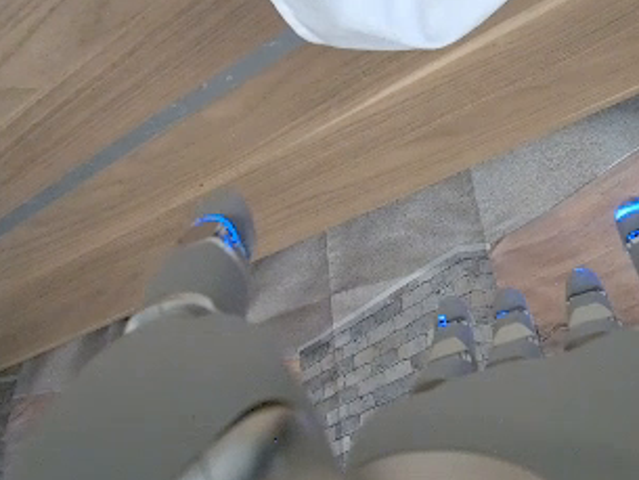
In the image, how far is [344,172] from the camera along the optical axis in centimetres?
53.8

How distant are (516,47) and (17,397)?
3.279 feet

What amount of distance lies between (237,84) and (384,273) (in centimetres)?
30.4

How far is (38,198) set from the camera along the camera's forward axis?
0.532 m

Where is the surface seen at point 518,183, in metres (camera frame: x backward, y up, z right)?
(-0.549, 0.065, 0.249)

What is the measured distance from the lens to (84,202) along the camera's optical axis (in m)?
0.541

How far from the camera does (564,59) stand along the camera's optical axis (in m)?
0.412

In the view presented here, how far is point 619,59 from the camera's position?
417 millimetres

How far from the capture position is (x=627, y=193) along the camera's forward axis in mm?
469

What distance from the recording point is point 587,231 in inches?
19.40

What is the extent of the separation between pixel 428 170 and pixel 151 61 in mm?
312

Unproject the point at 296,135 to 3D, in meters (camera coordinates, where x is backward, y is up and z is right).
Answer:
(-0.475, 0.097, -0.020)

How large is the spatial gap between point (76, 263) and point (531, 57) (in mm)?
597

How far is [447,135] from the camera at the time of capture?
493mm

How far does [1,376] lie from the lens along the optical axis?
0.988m

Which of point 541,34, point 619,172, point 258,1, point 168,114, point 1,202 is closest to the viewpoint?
point 258,1

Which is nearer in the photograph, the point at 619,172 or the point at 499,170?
the point at 619,172

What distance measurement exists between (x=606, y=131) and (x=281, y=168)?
0.371 meters

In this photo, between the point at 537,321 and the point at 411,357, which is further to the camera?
the point at 411,357

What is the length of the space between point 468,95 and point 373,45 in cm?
15.7

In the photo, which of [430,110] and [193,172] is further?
[193,172]

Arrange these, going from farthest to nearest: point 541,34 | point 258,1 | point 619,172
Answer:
point 619,172 → point 541,34 → point 258,1

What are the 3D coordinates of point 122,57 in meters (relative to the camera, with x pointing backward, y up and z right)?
(-0.383, 0.129, -0.148)
